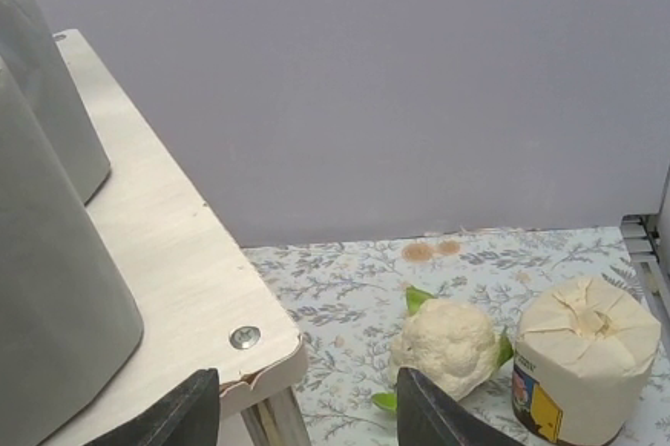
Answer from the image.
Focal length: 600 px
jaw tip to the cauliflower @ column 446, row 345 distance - 43cm
